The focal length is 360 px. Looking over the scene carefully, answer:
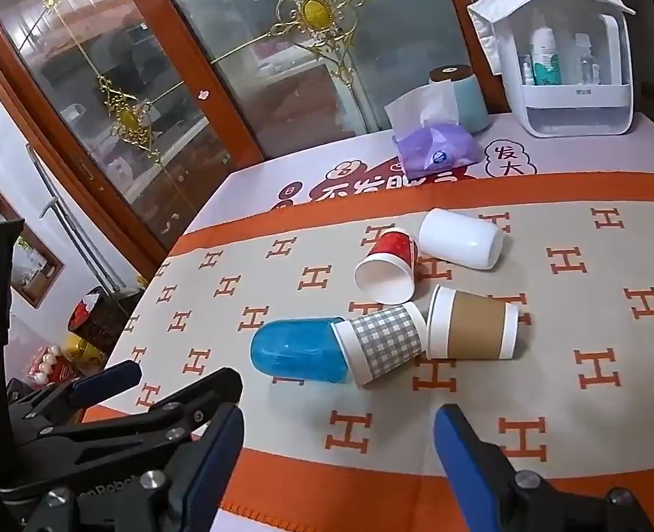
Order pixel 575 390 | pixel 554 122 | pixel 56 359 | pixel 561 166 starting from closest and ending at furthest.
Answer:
pixel 575 390
pixel 561 166
pixel 554 122
pixel 56 359

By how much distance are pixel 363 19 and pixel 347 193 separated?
438 millimetres

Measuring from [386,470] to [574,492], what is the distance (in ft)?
0.591

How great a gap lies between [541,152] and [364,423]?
55.3cm

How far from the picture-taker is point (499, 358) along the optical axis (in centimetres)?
30.1

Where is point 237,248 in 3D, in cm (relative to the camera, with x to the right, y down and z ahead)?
(-17.3, -3.6, 67.1)

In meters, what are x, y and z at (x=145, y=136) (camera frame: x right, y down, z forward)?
(-0.604, -0.455, 1.021)

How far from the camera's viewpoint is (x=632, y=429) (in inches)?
8.00

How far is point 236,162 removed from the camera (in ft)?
3.274

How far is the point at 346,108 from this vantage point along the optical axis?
33.25 inches

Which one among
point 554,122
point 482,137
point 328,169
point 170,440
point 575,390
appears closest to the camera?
point 170,440

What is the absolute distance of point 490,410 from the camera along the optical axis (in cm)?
28.5

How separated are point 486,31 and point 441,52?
5.22 inches

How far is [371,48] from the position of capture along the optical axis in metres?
0.716

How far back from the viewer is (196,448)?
0.087 meters

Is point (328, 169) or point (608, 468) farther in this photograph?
point (328, 169)

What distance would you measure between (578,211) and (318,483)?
1.595 ft

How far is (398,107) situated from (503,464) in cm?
56.7

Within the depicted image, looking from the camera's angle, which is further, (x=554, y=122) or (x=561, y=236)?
(x=554, y=122)

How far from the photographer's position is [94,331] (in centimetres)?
130.6

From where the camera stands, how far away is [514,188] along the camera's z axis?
1.611 feet

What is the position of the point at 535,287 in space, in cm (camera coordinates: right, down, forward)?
(24.1, 1.8, 35.8)

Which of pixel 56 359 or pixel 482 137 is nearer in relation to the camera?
pixel 482 137
